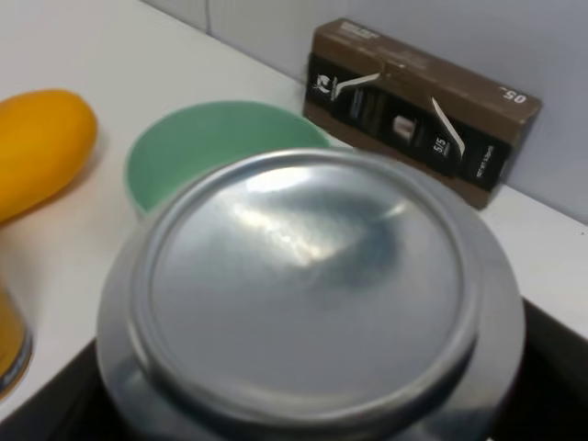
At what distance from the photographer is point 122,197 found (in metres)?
0.341

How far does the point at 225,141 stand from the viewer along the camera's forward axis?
34.2 cm

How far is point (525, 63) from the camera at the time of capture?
0.289 m

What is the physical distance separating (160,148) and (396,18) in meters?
0.158

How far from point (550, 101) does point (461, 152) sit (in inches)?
2.06

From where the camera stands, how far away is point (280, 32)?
406mm

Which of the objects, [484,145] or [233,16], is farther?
[233,16]

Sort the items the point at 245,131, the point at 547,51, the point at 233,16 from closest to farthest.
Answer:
the point at 547,51 → the point at 245,131 → the point at 233,16

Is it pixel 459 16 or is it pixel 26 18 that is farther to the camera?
pixel 26 18

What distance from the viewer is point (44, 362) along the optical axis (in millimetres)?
260

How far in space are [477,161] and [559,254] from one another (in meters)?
0.068

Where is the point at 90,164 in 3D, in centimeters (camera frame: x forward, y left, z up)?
(36.0, 13.0, 3.8)

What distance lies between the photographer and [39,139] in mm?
302

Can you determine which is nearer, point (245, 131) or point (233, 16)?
point (245, 131)

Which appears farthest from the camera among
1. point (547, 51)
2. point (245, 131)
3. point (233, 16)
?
point (233, 16)

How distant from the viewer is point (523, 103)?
294 mm

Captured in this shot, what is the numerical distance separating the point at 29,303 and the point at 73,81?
0.205m

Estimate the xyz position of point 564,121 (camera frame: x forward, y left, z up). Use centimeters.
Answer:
(29.3, -14.3, 5.3)

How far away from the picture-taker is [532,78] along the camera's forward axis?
0.291 meters

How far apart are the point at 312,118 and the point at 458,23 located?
0.386 ft

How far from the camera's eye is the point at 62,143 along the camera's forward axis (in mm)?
307

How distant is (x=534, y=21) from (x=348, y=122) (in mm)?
126

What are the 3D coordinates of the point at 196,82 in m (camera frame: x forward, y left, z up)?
(0.428, 0.074, 0.109)
